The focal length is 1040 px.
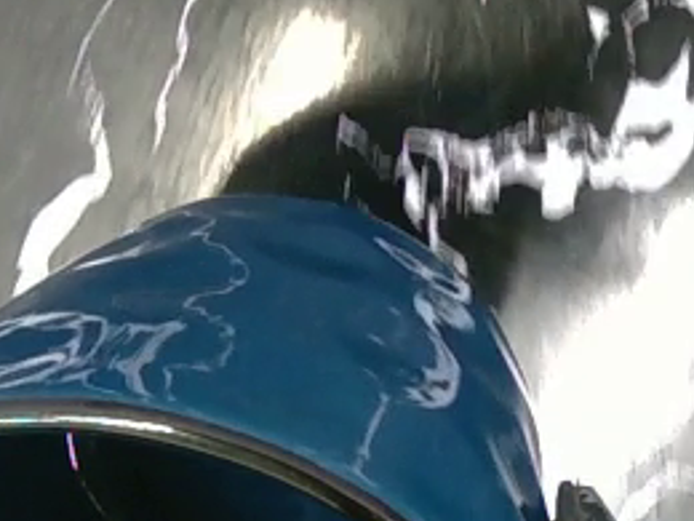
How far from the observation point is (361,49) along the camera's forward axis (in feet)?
0.67

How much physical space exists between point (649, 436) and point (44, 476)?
0.12 metres

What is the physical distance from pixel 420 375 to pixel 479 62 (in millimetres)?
104

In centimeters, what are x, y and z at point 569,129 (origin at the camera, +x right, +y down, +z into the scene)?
(4.3, -2.5, 20.1)

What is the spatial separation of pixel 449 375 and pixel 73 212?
0.13 m

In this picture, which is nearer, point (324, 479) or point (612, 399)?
point (324, 479)

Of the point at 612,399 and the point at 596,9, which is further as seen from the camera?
the point at 612,399

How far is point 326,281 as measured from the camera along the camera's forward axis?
0.405 ft

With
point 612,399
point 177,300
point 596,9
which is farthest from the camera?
point 612,399

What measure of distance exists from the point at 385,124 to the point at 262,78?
2.5cm

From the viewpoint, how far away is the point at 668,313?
0.21 meters

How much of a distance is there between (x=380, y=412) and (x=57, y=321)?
0.111ft

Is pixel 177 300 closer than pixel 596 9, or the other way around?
pixel 177 300

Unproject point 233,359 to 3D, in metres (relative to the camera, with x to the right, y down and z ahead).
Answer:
(-0.010, 0.009, 0.100)

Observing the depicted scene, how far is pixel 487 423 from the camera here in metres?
0.11

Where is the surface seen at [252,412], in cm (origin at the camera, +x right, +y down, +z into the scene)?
(-0.8, 1.3, 9.2)

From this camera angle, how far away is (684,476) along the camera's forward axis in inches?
8.57

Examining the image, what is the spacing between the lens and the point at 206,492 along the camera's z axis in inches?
6.52

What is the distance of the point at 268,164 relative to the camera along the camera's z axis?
21.4 cm

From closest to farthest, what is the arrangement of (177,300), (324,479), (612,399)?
(324,479), (177,300), (612,399)

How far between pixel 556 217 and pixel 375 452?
121 mm

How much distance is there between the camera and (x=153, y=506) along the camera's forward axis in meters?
0.17

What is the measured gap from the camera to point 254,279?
121 mm
